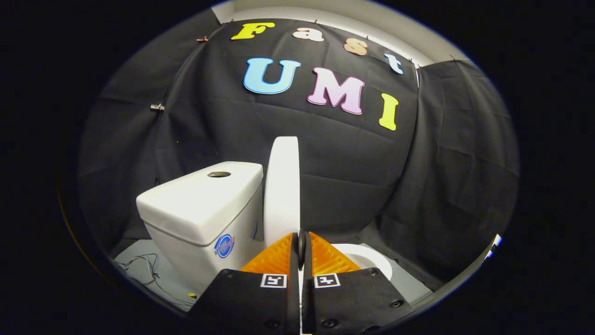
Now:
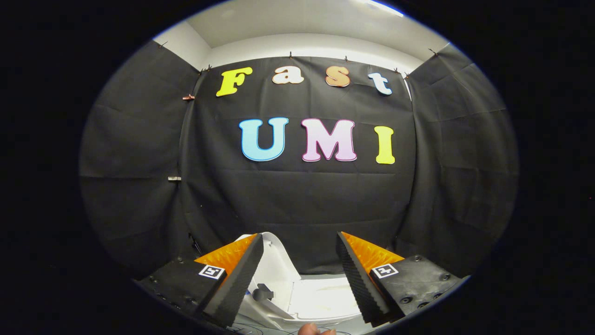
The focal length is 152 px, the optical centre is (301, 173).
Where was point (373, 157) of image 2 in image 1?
[377, 118]
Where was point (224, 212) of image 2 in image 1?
[202, 150]
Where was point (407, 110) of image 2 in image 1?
[414, 92]
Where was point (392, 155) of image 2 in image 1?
[394, 122]
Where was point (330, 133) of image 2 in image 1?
[340, 84]
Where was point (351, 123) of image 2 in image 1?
[361, 83]
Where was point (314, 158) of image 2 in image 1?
[319, 101]
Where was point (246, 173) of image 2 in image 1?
[241, 104]
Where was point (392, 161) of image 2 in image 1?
[393, 128]
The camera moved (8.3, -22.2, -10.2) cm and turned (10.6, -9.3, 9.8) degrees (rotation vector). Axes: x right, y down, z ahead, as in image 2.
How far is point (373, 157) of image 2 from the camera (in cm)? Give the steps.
Same point in image 1: (377, 118)
Lens distortion: too large to triangulate
Estimated depth ≈ 94.2 cm
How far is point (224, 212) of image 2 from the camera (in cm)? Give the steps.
Same point in image 1: (202, 150)
Lens distortion: too large to triangulate
Estimated depth ≈ 90.2 cm
